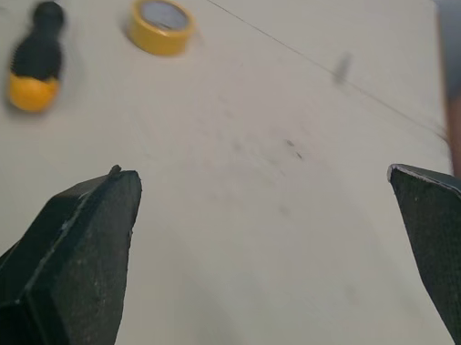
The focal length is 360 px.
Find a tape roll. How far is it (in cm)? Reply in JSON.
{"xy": [162, 24], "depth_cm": 26.4}
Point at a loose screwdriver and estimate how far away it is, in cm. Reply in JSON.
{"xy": [35, 58], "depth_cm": 19.2}
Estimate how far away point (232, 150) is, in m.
0.238
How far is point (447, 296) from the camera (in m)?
0.075
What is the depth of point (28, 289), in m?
0.054
